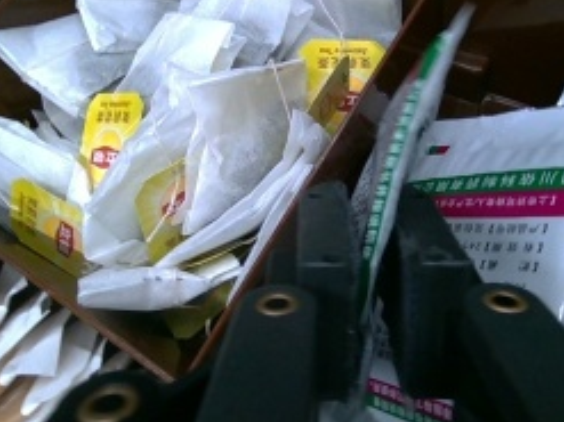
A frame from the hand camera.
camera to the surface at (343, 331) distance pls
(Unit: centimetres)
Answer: 7.4 cm, roughly.
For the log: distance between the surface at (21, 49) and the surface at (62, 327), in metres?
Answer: Somewhere around 0.090 m.
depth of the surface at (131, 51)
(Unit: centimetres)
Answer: Around 16.5 cm.
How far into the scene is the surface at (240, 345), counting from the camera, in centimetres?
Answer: Its depth is about 6.2 cm.
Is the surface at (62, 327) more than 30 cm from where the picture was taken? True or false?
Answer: False
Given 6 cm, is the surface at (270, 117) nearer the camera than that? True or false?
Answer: False
